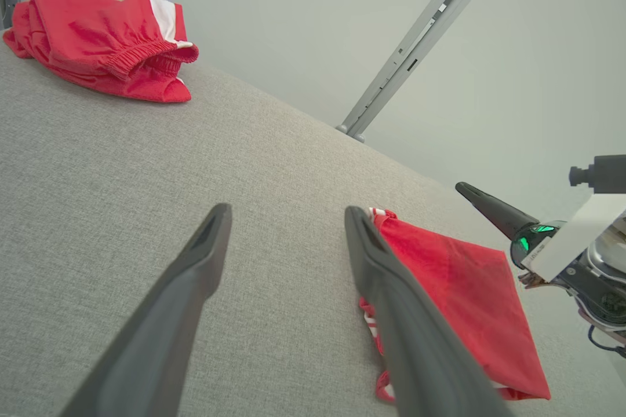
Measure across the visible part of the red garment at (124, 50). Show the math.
Real size ≈ 19.1 cm
Opposite edges: (13, 50), (197, 50)
Size in the image = 197 - 13 = 184 px
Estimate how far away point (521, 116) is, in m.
0.814
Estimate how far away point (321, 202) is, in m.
0.336
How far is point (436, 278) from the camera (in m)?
0.318
